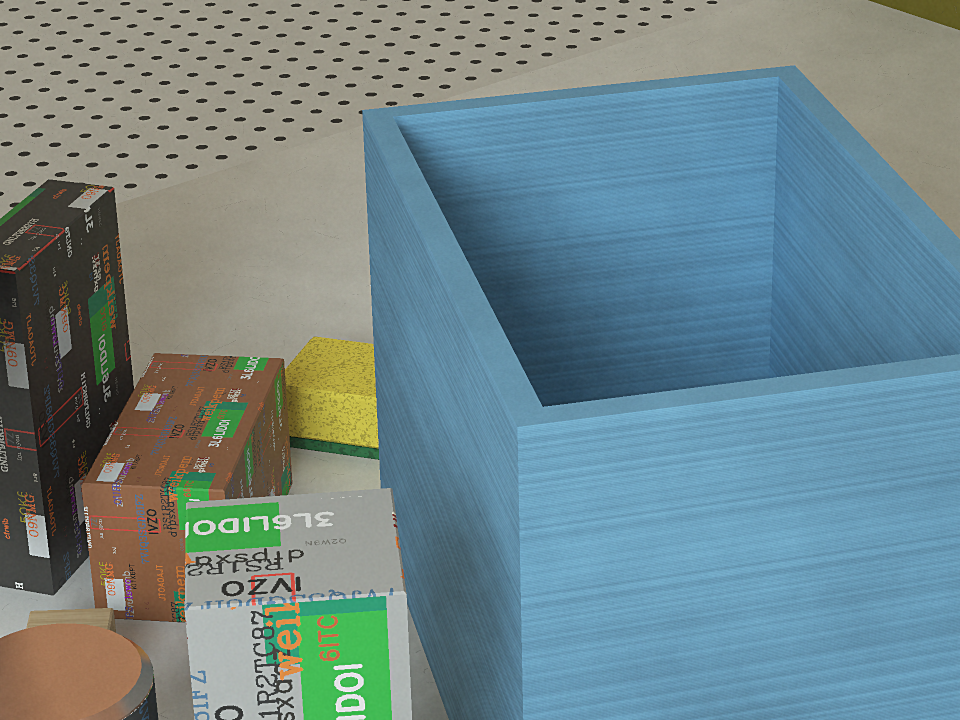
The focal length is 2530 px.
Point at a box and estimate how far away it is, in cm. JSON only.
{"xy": [57, 373], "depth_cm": 114.8}
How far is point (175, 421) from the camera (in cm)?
117.3
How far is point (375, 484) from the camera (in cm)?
125.9
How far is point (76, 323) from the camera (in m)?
1.160
